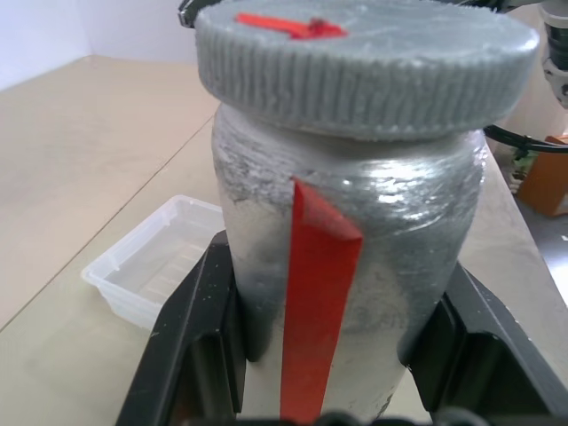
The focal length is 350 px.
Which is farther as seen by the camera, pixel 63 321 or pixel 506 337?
pixel 63 321

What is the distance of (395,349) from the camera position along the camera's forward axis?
0.222 ft

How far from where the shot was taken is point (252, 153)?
0.182 ft

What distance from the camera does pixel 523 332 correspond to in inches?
2.42

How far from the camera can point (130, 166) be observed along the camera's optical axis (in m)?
0.42

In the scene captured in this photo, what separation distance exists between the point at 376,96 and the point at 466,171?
0.02 m

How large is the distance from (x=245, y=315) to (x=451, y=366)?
40mm

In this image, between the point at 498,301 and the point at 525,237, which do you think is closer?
the point at 498,301

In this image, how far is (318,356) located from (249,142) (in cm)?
4.1

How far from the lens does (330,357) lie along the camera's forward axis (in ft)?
0.21

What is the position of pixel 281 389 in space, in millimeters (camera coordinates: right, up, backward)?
(-1, -36, -72)

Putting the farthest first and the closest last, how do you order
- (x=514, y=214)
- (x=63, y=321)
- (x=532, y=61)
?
(x=514, y=214), (x=63, y=321), (x=532, y=61)

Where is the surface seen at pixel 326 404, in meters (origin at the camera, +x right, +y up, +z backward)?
(0.009, -0.041, -0.075)

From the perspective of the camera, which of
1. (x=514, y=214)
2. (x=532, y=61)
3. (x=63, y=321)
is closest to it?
(x=532, y=61)

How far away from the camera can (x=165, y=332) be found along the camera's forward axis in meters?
0.06

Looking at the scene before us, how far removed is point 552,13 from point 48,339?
408 millimetres

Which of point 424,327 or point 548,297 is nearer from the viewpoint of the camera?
point 424,327

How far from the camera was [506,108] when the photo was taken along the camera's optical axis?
5.2 centimetres

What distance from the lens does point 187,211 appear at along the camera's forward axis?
0.958 ft

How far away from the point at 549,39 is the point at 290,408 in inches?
11.70

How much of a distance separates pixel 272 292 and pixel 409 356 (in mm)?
36

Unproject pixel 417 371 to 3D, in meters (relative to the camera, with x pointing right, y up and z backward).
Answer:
(0.028, -0.034, -0.075)

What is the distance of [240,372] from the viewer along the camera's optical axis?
0.232 ft
